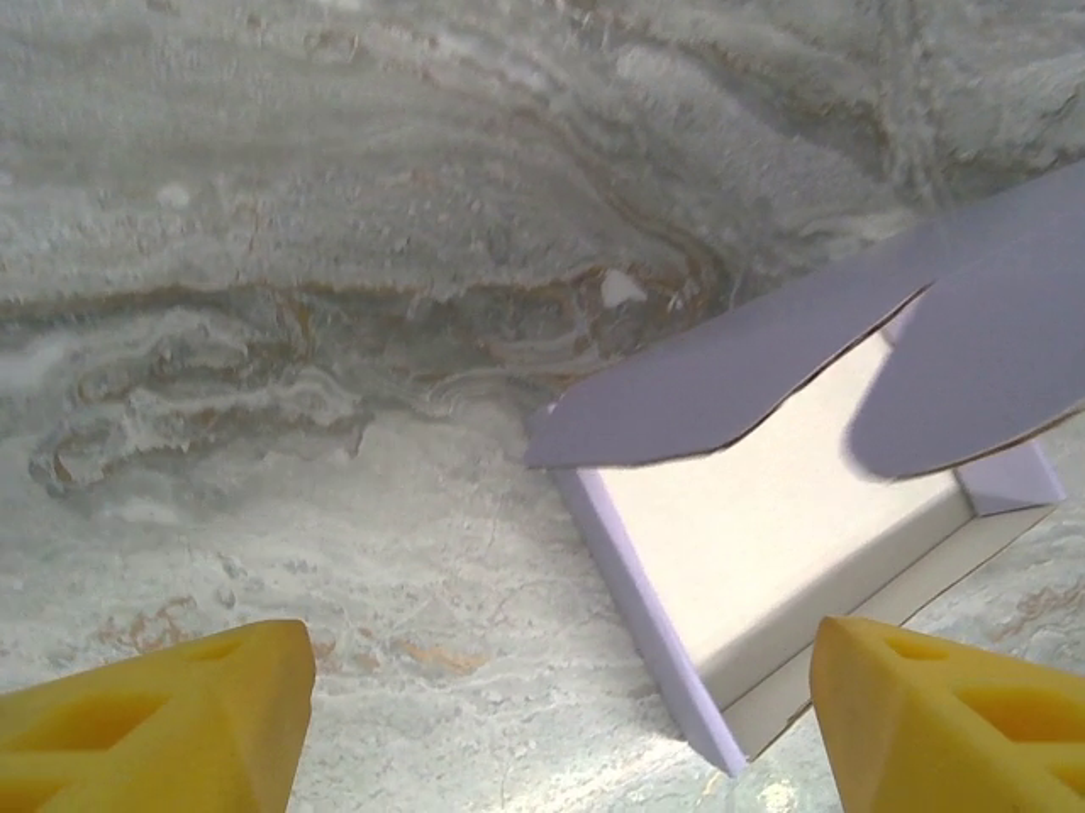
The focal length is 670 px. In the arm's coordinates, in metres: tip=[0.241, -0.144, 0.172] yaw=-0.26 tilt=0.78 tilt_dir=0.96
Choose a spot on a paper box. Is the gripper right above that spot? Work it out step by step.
Paper box: pixel (736, 525)
Where the gripper would land: (419, 620)
Error right in the picture ≈ 0.134 m
Error up in the picture ≈ 0.037 m
Picture right, in the arm's axes = (cos(yaw), sin(yaw)) = (cos(-0.26), sin(-0.26)) = (0.966, -0.257)
Picture up, in the arm's axes = (-sin(yaw), cos(yaw)) = (0.257, 0.966)
Move = error right × picture right + error up × picture up = 0.134 × (0.966, -0.257) + 0.037 × (0.257, 0.966) = (0.139, 0.001) m
Target = tip + move = (0.241, -0.144) + (0.139, 0.001) = (0.380, -0.143) m
Distance to move = √(0.139² + 0.001²) = 0.139 m
Lined up (within 0.02 m)? 0.139 ≥ 0.02, so no
